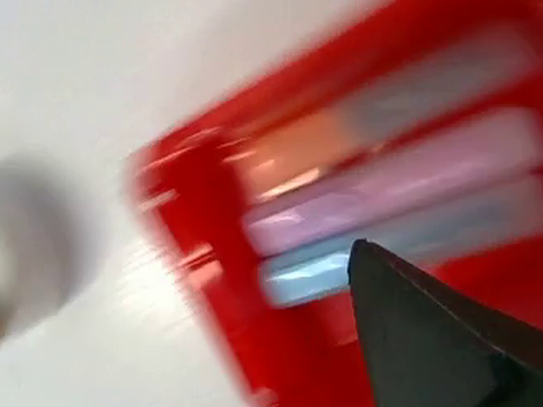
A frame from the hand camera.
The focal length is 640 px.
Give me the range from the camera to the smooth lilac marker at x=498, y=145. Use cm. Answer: About 23.7 cm from the camera.
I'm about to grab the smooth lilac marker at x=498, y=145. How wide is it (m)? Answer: Best guess: 0.023 m.
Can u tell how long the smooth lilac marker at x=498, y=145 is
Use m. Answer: I make the smooth lilac marker at x=498, y=145 about 0.120 m.
